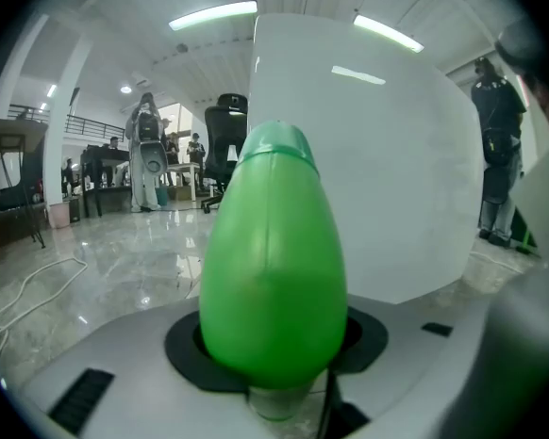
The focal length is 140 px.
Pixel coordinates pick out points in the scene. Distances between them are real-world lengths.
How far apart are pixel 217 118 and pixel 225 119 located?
79 millimetres

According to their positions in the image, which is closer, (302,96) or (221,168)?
(302,96)

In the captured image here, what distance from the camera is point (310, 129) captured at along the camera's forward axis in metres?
0.168

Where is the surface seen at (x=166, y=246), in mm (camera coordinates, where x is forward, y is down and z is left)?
(549, 124, 487)

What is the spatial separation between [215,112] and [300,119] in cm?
136.8

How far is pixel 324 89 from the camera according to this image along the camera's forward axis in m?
0.150

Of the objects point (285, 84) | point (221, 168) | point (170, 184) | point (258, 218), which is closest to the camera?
point (258, 218)

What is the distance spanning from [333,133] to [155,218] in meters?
1.536

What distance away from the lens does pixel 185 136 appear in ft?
17.664

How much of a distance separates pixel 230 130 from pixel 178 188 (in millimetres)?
2631

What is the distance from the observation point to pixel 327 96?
15.3 cm

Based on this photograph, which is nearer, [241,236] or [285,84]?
[241,236]

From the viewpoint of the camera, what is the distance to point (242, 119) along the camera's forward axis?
1.169 m

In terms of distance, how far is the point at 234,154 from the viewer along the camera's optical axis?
1253mm

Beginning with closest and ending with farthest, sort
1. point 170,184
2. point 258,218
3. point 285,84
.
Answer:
point 258,218 → point 285,84 → point 170,184

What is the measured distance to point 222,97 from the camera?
105.5 centimetres

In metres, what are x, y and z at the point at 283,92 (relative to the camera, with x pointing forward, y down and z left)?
(0.154, -0.172, -0.012)

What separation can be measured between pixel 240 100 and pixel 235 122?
0.795ft

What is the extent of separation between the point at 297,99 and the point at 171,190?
392.8 centimetres

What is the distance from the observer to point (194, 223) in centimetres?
94.8

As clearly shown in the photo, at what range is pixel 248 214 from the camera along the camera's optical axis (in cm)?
9.9

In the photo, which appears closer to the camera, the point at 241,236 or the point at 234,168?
the point at 241,236

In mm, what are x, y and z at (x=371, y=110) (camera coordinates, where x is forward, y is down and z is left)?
(155, -162, -144)
